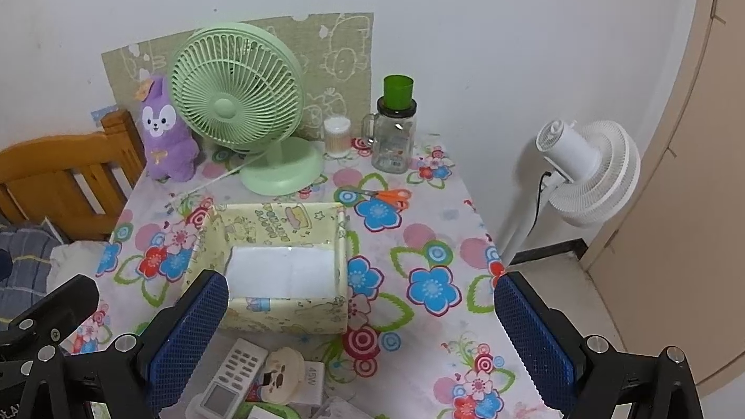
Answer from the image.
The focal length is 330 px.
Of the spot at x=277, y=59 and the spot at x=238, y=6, the spot at x=277, y=59 is lower.
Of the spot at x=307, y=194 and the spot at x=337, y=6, the spot at x=337, y=6 is higher.
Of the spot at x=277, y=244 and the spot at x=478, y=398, the spot at x=478, y=398 is lower.
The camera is 16 in above the table.
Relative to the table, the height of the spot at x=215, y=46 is 12 in.
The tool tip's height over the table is 12 in.
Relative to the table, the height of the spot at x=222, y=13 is 12 in.
